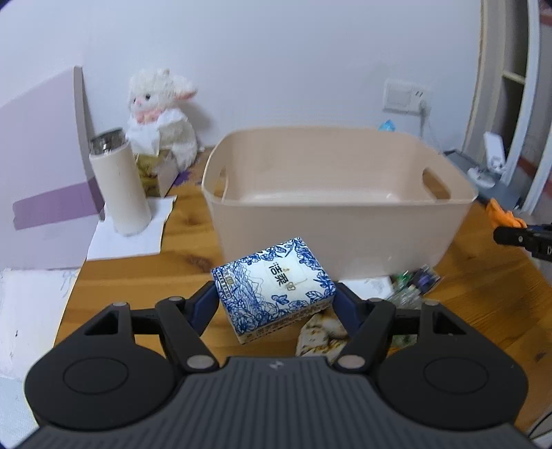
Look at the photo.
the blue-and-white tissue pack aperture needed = 6.2 cm
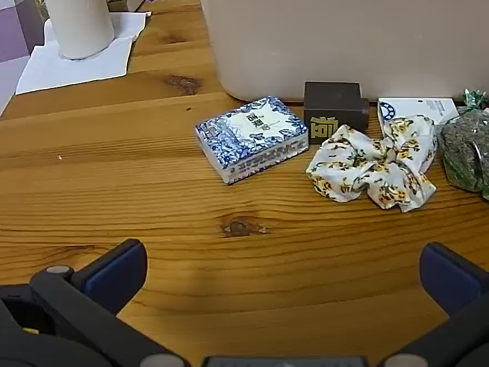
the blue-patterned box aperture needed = 6.7 cm
